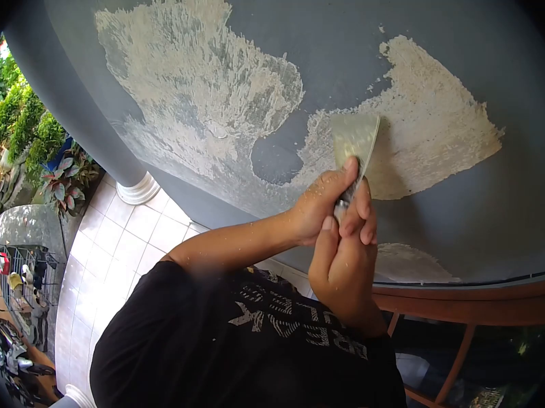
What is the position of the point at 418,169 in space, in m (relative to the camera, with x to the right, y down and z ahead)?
(0.182, -0.045, 0.213)

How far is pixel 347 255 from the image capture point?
0.613ft

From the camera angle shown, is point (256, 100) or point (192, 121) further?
point (192, 121)

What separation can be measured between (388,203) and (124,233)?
6.457 ft

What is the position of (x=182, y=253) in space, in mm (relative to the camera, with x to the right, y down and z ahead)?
(-142, 78, 301)

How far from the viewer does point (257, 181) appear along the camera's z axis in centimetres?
45.1

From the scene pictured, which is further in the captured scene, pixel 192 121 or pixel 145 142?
pixel 145 142

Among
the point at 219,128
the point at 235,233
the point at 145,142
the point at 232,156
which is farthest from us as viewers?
the point at 145,142

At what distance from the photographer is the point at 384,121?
0.601ft

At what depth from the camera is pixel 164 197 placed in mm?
1688

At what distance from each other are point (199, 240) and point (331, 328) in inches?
9.08

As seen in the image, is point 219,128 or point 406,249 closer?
point 219,128

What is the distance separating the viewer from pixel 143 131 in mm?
427

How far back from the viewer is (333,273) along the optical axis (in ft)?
0.62

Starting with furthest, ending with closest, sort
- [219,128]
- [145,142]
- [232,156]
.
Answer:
[145,142], [232,156], [219,128]

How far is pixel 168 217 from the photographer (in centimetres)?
164.1

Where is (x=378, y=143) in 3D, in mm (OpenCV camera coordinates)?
(122, -71, 212)

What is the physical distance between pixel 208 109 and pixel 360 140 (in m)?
0.22

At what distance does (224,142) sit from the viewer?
1.166 feet

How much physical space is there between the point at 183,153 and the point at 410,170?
0.46 meters

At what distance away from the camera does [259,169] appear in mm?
399

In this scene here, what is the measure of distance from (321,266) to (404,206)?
19.5cm

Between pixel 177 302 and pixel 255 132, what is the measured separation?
25.4 centimetres
